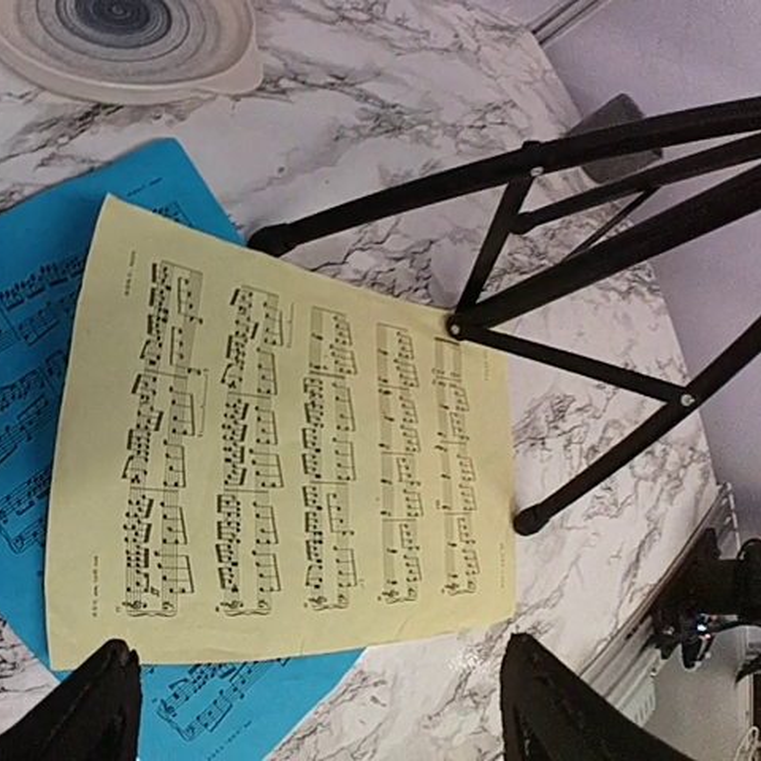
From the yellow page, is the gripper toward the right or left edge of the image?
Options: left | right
right
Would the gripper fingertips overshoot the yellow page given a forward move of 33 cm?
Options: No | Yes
Yes
